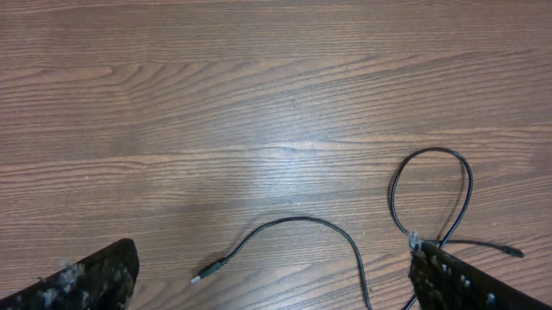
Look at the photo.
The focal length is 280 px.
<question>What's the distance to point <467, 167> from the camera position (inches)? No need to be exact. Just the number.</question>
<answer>16</answer>
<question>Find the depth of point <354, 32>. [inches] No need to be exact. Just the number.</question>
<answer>16</answer>
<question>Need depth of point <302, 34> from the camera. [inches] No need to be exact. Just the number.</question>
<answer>16</answer>
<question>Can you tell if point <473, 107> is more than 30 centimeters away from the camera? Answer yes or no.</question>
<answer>yes</answer>
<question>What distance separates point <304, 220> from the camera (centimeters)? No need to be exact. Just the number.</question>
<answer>37</answer>
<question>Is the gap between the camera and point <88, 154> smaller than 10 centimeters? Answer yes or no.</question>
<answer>no</answer>
